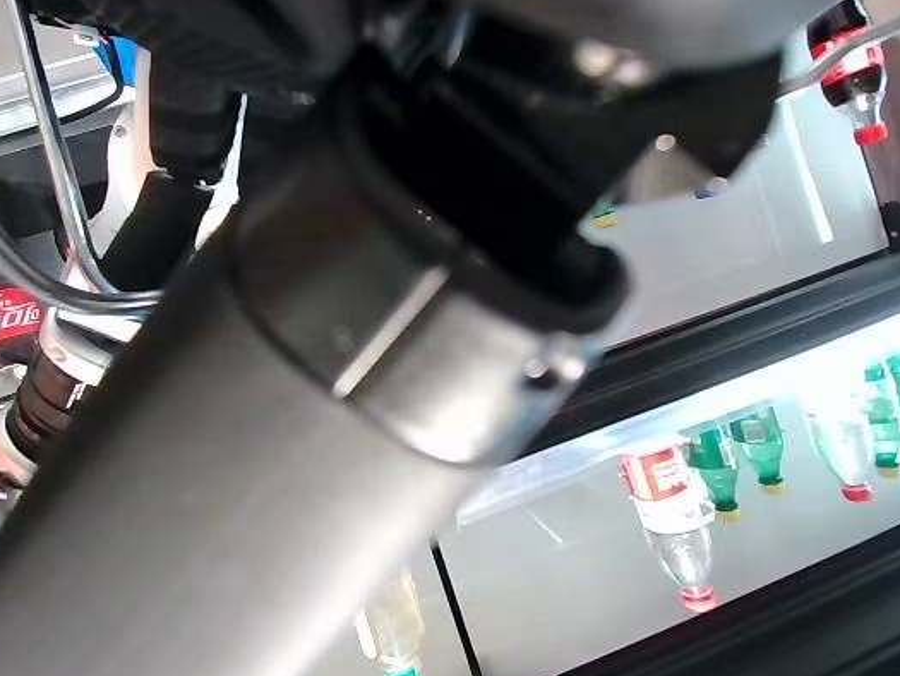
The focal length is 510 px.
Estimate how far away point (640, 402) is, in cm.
45.0
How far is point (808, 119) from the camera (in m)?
0.71
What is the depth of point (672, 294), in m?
0.69
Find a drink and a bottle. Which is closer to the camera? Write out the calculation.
Drink: pixel (763, 433), depth: about 61.7 cm
Bottle: pixel (390, 625), depth: about 46.0 cm
Compare the depths: 46.0 < 61.7
Closer to the camera: bottle
